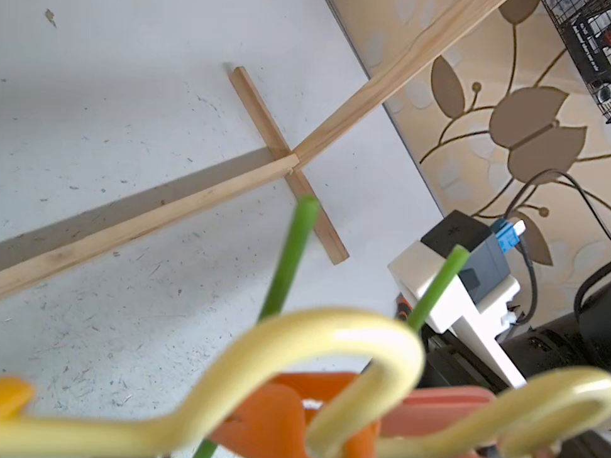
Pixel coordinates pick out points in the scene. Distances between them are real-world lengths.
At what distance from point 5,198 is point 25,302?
0.087 metres

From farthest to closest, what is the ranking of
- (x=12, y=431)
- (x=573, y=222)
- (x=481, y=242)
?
(x=573, y=222)
(x=481, y=242)
(x=12, y=431)

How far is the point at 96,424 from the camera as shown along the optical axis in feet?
0.284

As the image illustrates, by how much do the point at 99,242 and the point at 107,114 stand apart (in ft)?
0.474

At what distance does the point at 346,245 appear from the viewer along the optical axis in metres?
0.580

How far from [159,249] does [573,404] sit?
16.55 inches

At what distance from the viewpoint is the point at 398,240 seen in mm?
639

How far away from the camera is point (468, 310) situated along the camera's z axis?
0.616ft

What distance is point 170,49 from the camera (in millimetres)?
537

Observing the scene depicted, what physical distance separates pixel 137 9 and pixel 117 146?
18.0 cm

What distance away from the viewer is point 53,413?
367mm

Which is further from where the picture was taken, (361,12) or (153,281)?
(361,12)

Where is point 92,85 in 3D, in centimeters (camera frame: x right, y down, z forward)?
(-21.9, -14.2, 47.1)

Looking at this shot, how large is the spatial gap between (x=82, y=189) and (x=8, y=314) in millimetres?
118

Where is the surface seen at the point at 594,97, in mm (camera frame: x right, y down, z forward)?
(332, -142, 437)

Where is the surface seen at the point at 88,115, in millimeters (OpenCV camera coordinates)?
(-216, -109, 459)

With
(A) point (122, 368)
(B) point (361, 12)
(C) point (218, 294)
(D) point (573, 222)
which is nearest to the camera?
(A) point (122, 368)

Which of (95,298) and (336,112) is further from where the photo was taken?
(336,112)

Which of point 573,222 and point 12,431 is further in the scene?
point 573,222

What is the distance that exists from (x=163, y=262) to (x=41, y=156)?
5.52 inches

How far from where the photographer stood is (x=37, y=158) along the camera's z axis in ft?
1.384

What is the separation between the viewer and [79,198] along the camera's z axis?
0.429 meters

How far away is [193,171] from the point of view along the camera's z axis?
50.0cm
